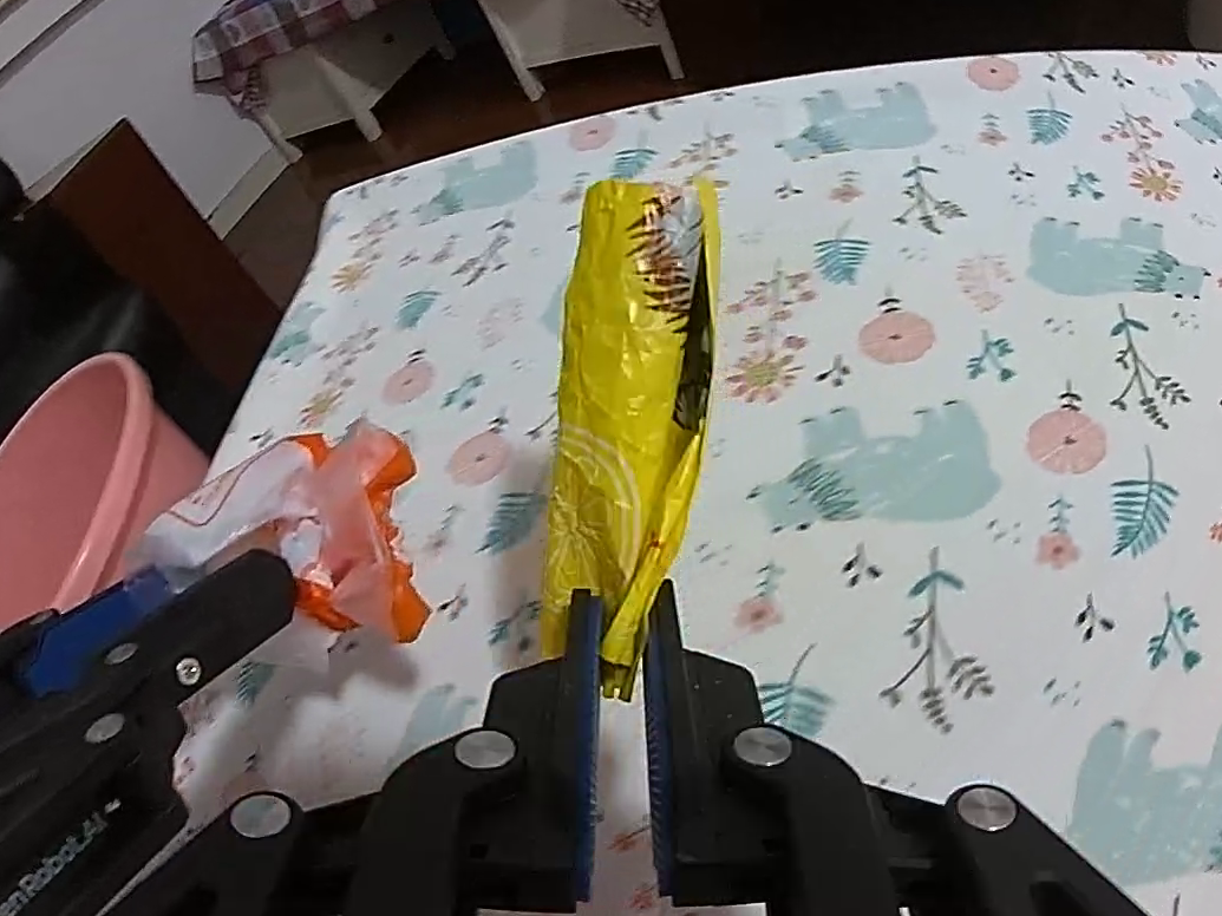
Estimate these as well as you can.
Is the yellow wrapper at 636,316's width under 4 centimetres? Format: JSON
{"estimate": true}
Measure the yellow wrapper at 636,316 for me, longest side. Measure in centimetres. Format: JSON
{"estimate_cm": 8.8}
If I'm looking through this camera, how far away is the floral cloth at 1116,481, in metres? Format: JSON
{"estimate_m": 0.157}
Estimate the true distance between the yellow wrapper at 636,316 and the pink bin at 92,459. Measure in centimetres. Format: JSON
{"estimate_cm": 43.0}
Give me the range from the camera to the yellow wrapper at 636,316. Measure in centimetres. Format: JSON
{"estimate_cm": 12.1}
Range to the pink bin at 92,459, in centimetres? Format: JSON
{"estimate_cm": 38.0}
